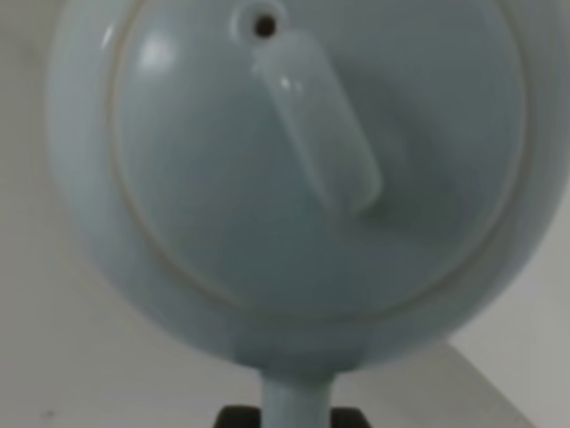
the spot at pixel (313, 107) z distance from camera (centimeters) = 8.8
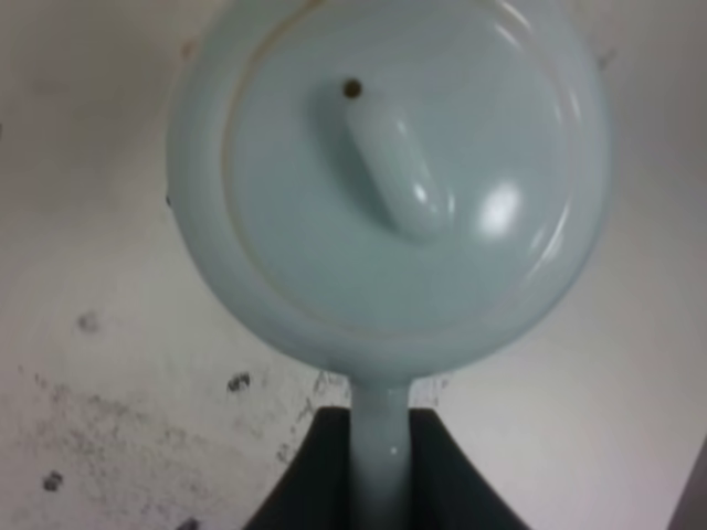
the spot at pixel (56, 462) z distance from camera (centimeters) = 29.8
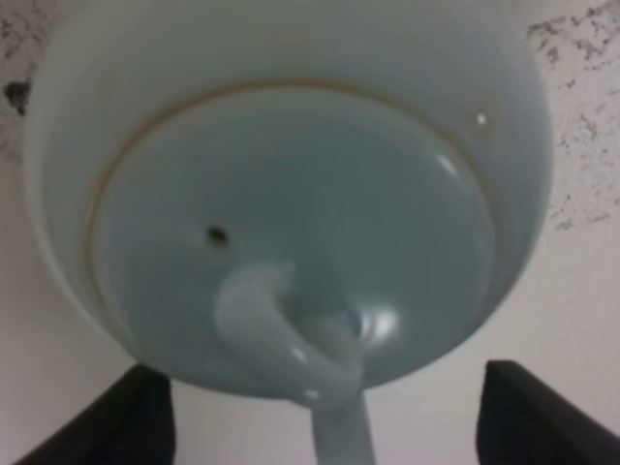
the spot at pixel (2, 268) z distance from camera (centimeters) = 16.5
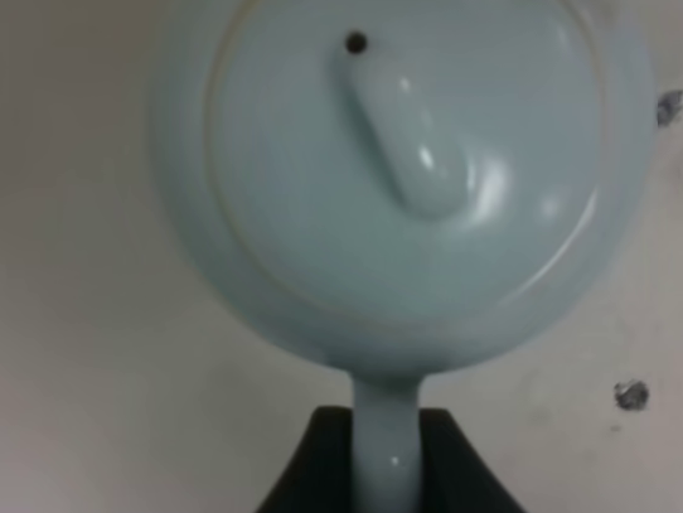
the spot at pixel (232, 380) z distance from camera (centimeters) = 24.9
